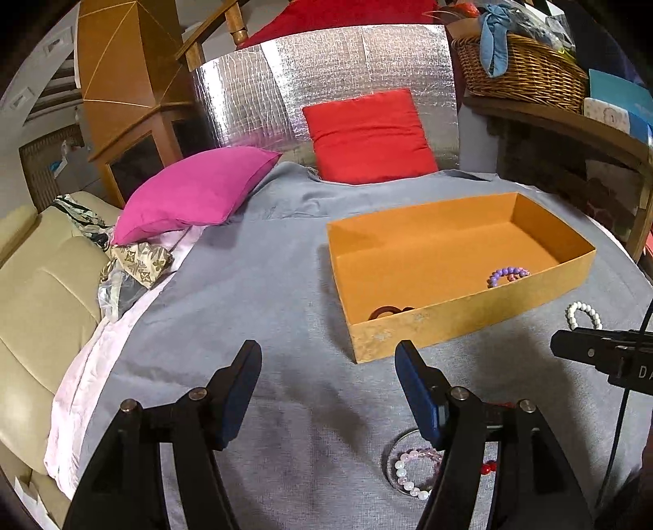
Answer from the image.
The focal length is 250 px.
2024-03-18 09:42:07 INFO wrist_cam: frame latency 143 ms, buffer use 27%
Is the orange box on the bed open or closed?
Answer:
Open, with no lid on
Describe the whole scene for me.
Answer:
Robot gripper jaws reach over a bed covered with a grey sheet, where an open orange box and several beaded bracelets are lying. Pink and red pillows sit toward the head of the bed, in front of a shiny silver panel. A pale green padded seat is on the left, and a wooden shelf with a wicker basket is on the upper right.
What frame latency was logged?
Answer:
143 ms
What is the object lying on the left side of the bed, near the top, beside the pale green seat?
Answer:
It is a bright pink pillow.
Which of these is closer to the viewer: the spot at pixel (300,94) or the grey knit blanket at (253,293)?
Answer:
the grey knit blanket at (253,293)
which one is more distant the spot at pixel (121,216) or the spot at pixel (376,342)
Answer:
the spot at pixel (121,216)
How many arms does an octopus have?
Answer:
Eight
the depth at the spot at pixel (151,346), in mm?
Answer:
318 mm
